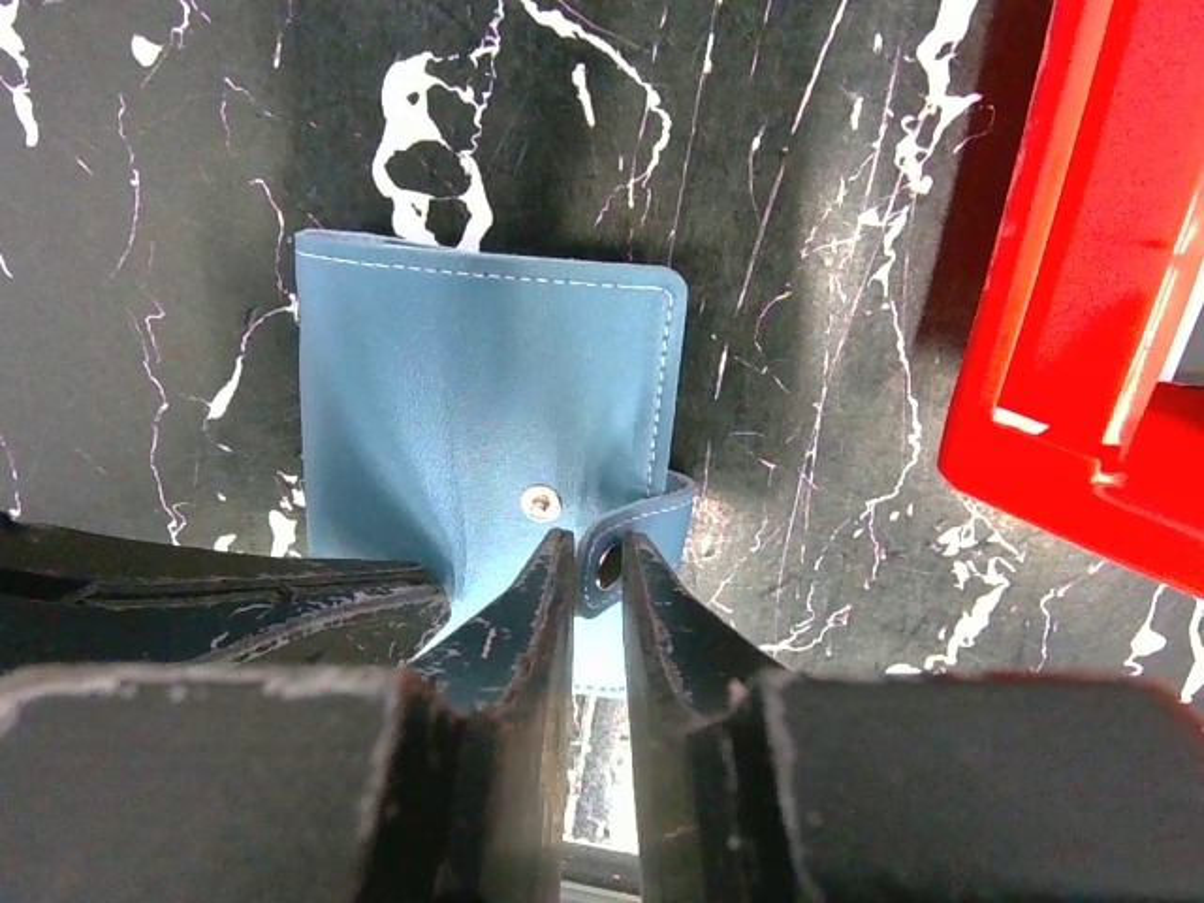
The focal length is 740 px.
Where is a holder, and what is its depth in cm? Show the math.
Location: (471, 396)
Opposite edges: (302, 434), (673, 424)
Size in the image = √((673 - 302)² + (434 - 424)²) = 371 px
Physical size ≈ 8.0 cm
Distance = focal length × physical size / size in the image = 740 × 8.0 / 371 = 16.0 cm
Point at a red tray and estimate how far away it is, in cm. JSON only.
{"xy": [1073, 318], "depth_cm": 11.1}
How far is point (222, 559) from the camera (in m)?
0.132
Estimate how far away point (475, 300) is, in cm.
14.1
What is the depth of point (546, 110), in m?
0.144
